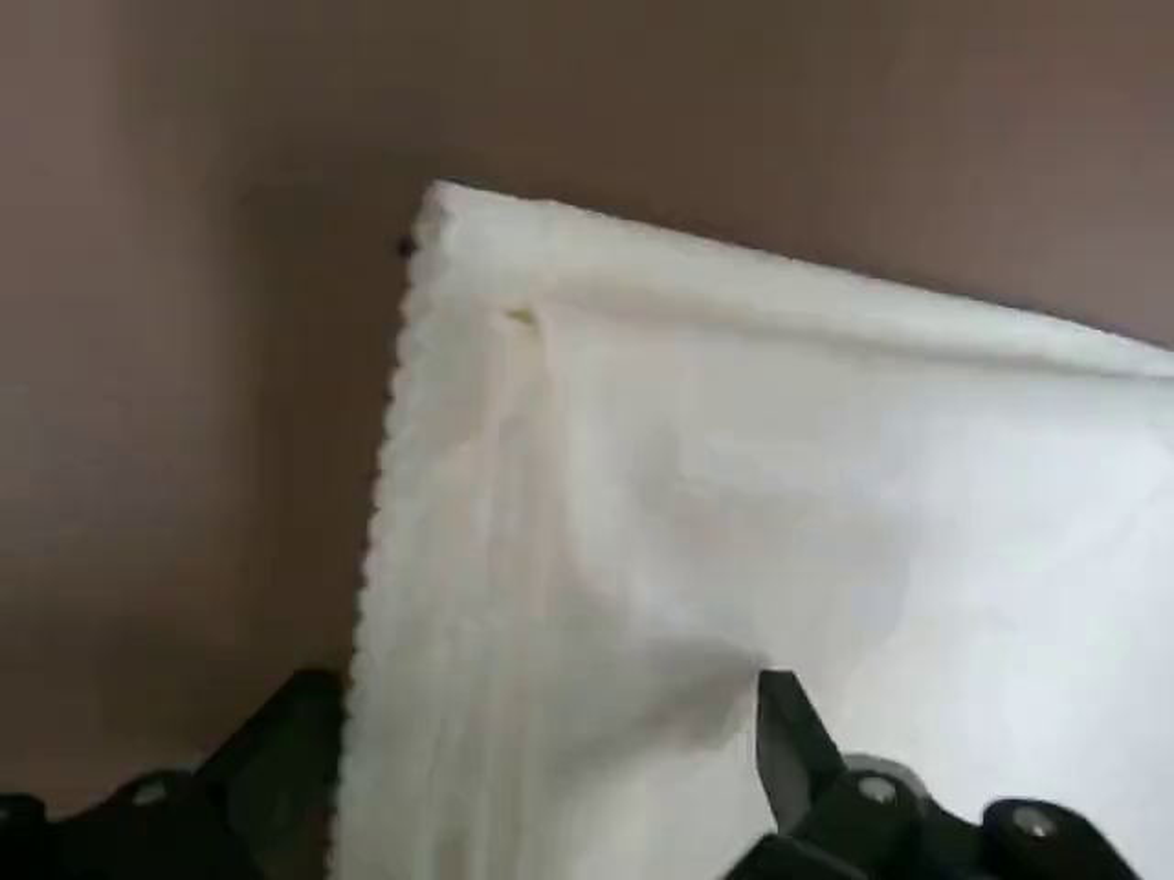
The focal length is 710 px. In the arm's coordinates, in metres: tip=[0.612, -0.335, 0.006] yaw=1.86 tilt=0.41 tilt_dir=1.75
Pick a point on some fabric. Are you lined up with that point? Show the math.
Fabric: pixel (683, 462)
Spot straight below the gripper: (552, 680)
Offset right in the picture ≈ 0.029 m
Offset up in the picture ≈ 0.048 m
Picture right, in the arm's axes = (cos(yaw), sin(yaw)) = (cos(1.86), sin(1.86)) = (-0.285, 0.958)
Picture up, in the arm's axes = (-sin(yaw), cos(yaw)) = (-0.958, -0.285)
Move = offset right × picture right + offset up × picture up = 0.029 × (-0.285, 0.958) + 0.048 × (-0.958, -0.285) = (-0.054, 0.014) m
New position = tip + move = (0.612, -0.335) + (-0.054, 0.014) = (0.558, -0.321) m
Distance to move = √((-0.054)² + 0.014²) = 0.056 m
Lined up (within 0.02 m)? 0.056 ≥ 0.02, so no
